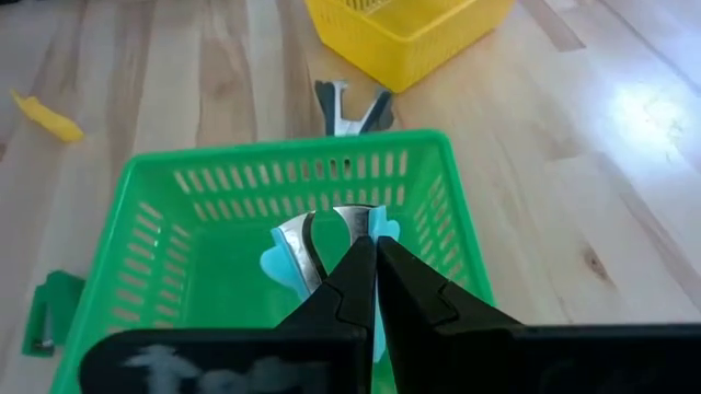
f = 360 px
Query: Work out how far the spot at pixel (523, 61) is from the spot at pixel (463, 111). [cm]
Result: about 7.5 cm
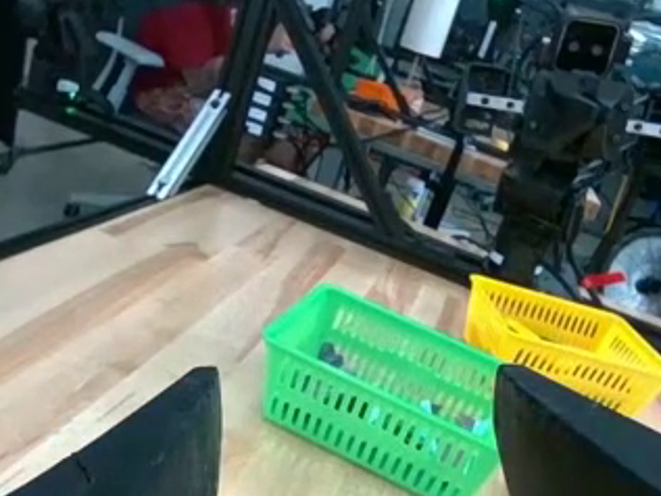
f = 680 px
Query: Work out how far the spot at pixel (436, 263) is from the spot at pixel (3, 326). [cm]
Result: about 47.7 cm
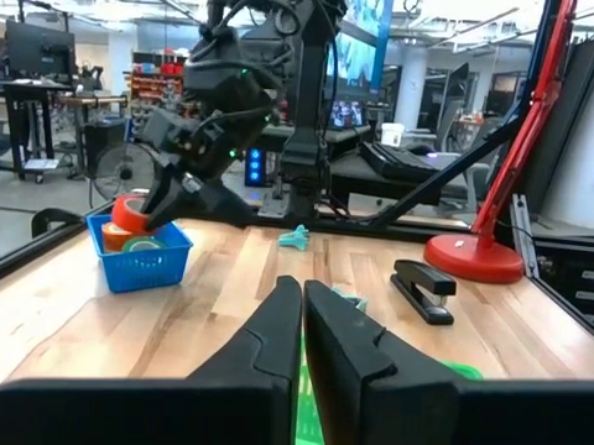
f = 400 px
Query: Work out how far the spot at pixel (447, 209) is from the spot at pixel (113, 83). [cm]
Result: about 411.6 cm
